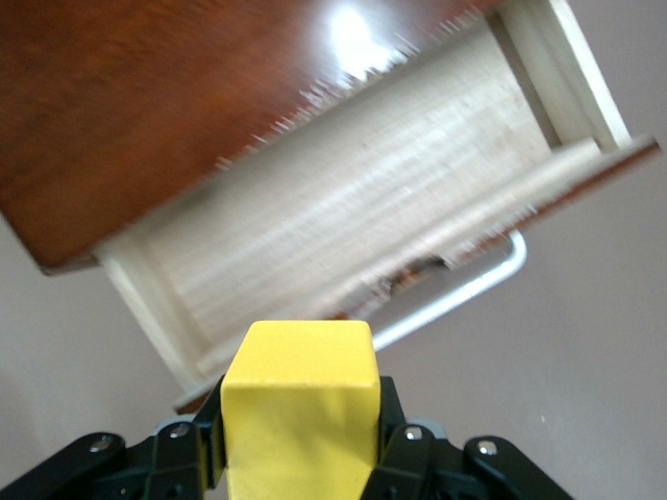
What's the range from the camera to pixel (609, 201) (meters)? Format: JSON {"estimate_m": 0.418}
pixel (159, 261) further from lens than pixel (153, 193)
Format: JSON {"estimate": true}
depth of pixel (339, 388)
Answer in meters. Format: JSON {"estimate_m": 0.122}
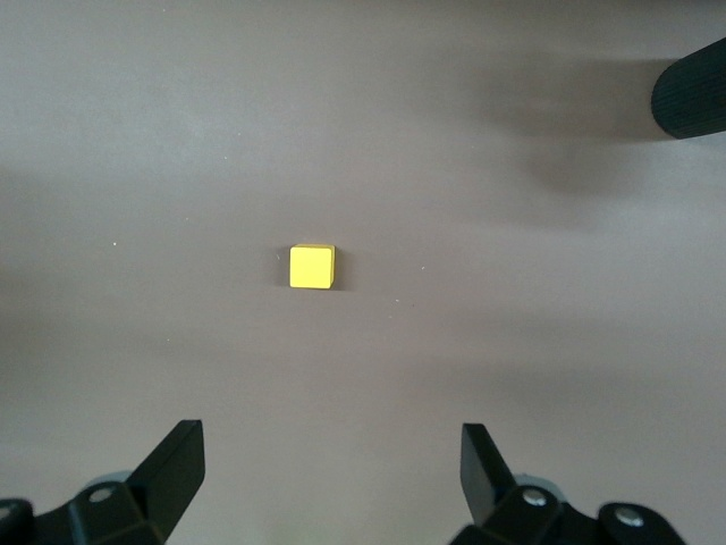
What's the range from the camera to pixel (700, 151) (meters)? Format: JSON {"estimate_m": 0.548}
depth of pixel (6, 361)
Answer in meters. Format: JSON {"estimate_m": 0.613}
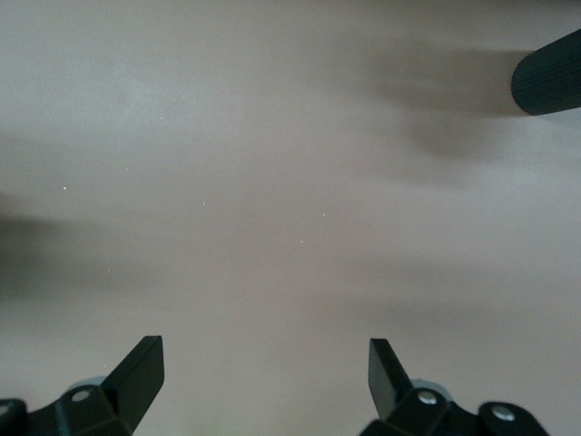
What's the range from the camera to pixel (500, 124) (meters)? Format: JSON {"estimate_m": 0.541}
depth of pixel (240, 117)
Answer in meters. Format: JSON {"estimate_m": 0.534}
